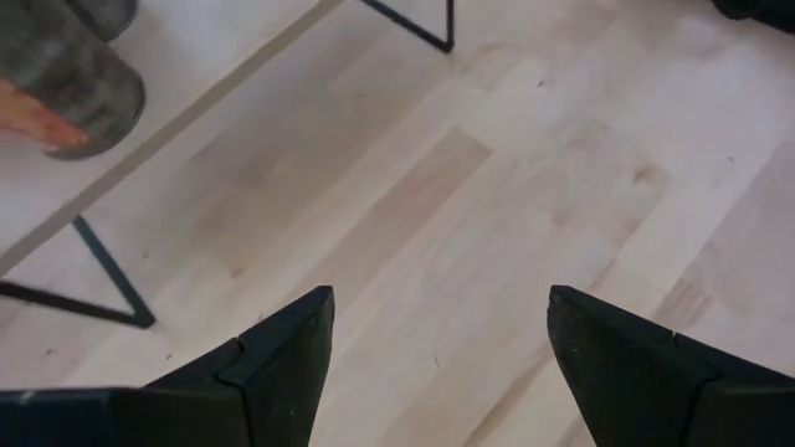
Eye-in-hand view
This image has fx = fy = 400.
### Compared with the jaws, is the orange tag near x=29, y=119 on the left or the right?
Left.

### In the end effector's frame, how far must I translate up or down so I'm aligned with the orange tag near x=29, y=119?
Up: 0.037 m.

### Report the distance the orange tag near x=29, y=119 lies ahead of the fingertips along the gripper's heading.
0.122 m.

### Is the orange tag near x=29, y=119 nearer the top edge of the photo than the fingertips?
Yes.

